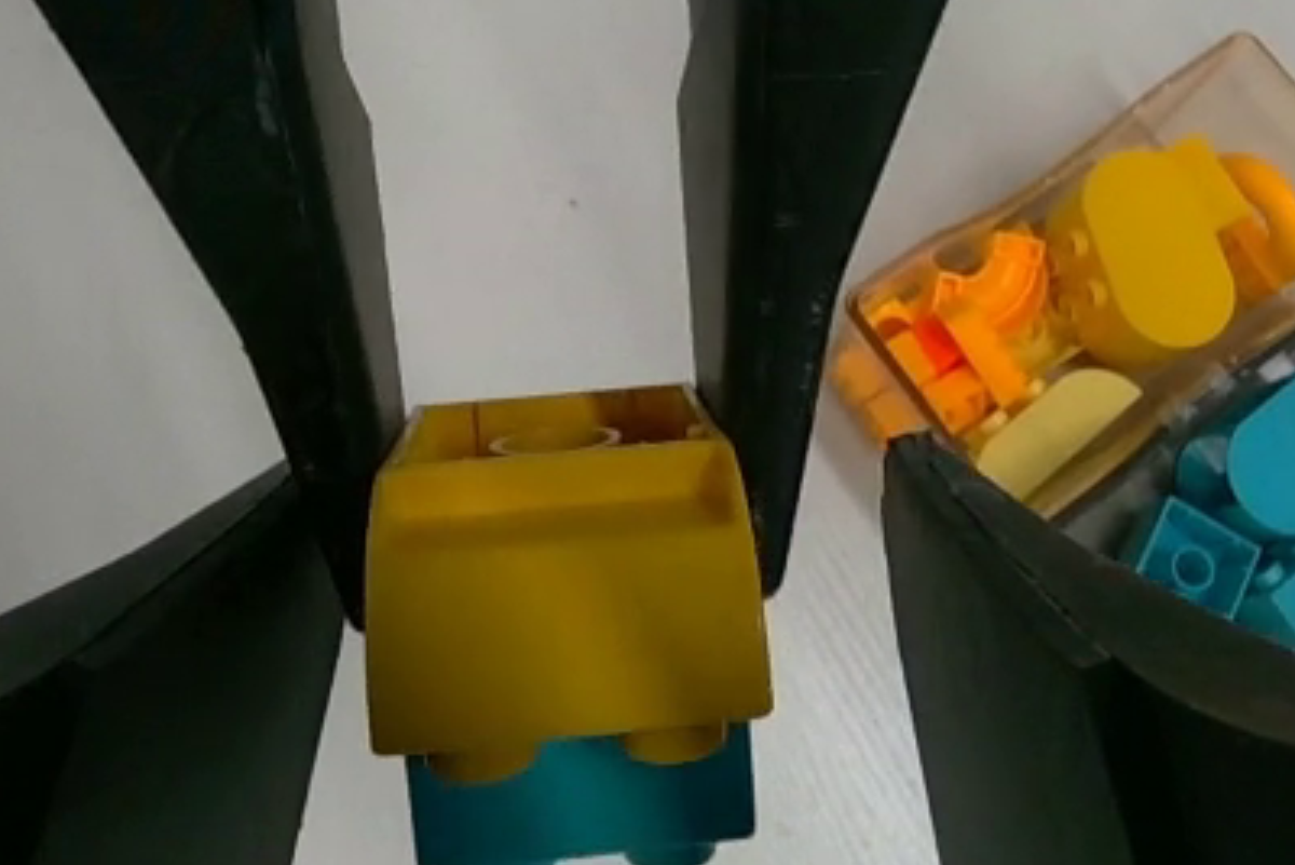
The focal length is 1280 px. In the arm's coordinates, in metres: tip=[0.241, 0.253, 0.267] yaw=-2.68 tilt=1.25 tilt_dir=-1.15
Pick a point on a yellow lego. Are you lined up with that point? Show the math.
Yellow lego: at (561, 539)
Where the gripper would land, going straight down: (618, 469)
Error right in the image: about -0.008 m
Error up in the image: about -0.016 m
Image right, in the arm's axes = (cos(yaw), sin(yaw)) = (cos(-2.68), sin(-2.68)) = (-0.895, -0.445)
Image up, in the arm's axes = (-sin(yaw), cos(yaw)) = (0.445, -0.895)
Move = error right * image right + error up * image up = -0.008 * (-0.895, -0.445) + (-0.016) * (0.445, -0.895) = (0.000, 0.018) m
Goal = tip + move = (0.241, 0.253) + (0.000, 0.018) = (0.241, 0.271) m
Distance to move = sqrt(0.000^2 + 0.018^2) = 0.018 m
Lined up (within 0.02 m)? 0.018 < 0.02, so yes
